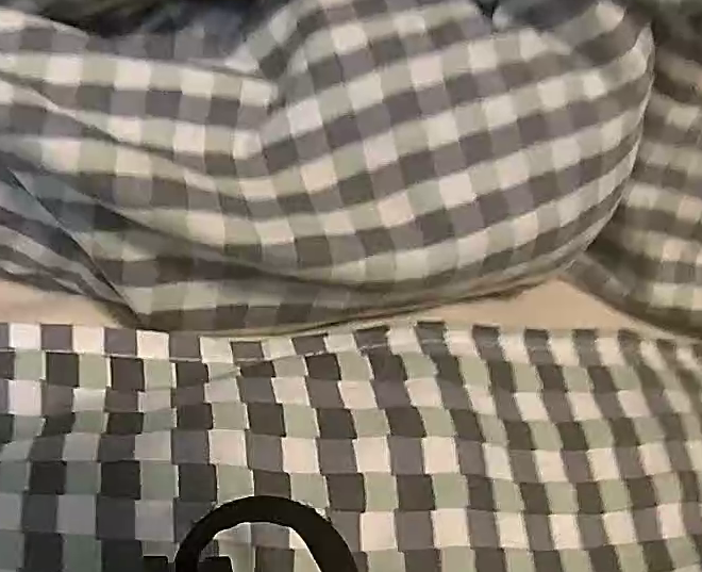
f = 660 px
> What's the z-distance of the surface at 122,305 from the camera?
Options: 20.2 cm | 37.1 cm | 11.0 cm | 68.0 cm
20.2 cm
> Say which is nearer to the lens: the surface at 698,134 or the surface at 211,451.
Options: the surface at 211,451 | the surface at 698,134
the surface at 211,451
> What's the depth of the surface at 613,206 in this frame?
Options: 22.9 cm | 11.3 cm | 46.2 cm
22.9 cm
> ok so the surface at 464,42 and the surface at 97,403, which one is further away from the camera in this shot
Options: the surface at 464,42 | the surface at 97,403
the surface at 464,42
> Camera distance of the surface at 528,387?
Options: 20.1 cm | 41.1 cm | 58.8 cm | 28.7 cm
20.1 cm
